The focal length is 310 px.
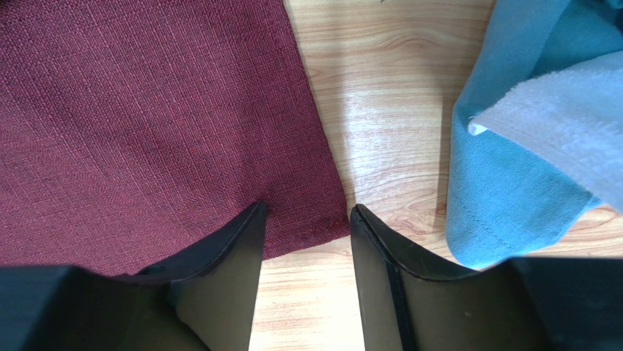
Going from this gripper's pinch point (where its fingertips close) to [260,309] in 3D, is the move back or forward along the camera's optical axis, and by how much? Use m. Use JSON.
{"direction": "forward", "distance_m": 0.025}

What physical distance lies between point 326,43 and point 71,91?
107 millimetres

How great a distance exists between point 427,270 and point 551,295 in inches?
1.60

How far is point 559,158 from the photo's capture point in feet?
0.272

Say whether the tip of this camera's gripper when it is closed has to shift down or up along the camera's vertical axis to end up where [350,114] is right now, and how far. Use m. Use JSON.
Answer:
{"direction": "up", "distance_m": 0.044}

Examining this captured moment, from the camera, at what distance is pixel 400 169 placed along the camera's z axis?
0.152 m

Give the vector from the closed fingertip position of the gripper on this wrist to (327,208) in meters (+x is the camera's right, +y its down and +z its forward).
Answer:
(0.011, 0.000, 0.007)

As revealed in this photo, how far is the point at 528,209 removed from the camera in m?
0.137

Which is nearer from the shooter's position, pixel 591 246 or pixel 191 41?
pixel 191 41

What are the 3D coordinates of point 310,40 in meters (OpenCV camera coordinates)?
(0.001, -0.055, 0.129)

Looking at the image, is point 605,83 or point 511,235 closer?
point 605,83

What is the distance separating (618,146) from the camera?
0.071m

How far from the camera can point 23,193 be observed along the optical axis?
14.1 centimetres

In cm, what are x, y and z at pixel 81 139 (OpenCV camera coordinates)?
(-9.8, -1.5, 13.5)

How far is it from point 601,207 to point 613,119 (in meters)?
0.130

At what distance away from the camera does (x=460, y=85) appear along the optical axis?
140 millimetres

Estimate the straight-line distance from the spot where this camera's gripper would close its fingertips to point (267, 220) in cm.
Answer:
2.1

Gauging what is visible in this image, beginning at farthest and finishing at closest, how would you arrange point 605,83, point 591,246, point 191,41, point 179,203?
point 591,246 → point 179,203 → point 191,41 → point 605,83

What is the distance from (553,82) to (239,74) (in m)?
0.111

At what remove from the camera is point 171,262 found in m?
0.081

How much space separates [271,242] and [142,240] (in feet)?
0.209

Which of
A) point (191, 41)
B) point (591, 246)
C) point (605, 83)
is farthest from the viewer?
point (591, 246)

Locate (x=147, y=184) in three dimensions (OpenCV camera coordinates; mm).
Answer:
(-74, 4, 144)

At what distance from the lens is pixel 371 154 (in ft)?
0.487

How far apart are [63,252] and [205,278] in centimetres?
13.1

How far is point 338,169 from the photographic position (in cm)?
15.0

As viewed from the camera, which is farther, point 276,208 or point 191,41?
point 276,208
